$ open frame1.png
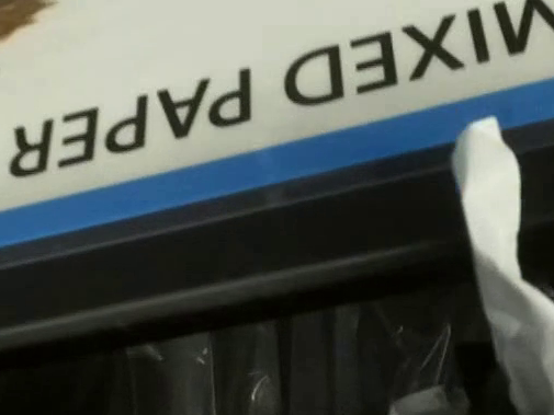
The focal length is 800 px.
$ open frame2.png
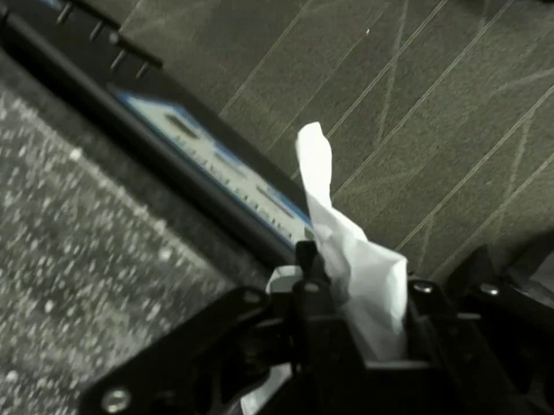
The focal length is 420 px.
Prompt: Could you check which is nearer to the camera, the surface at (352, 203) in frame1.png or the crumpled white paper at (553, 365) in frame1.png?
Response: the crumpled white paper at (553, 365) in frame1.png

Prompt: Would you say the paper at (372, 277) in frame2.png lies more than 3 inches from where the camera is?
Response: yes

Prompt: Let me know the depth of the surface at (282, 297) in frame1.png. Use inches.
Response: approximately 7.0 inches

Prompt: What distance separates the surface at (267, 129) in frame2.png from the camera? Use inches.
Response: approximately 39.7 inches

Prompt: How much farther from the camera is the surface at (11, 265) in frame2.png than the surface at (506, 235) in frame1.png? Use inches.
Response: 1.3 inches

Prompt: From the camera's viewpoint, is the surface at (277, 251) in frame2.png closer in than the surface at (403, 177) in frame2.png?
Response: yes

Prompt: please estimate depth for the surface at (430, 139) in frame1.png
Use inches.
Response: approximately 7.0 inches

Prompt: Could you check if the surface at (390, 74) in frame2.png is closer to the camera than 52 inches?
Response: yes

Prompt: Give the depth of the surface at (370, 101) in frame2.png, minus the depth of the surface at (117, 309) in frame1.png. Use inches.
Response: 31.6 inches

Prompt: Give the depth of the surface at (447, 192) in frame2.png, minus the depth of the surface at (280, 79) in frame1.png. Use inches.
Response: 31.9 inches

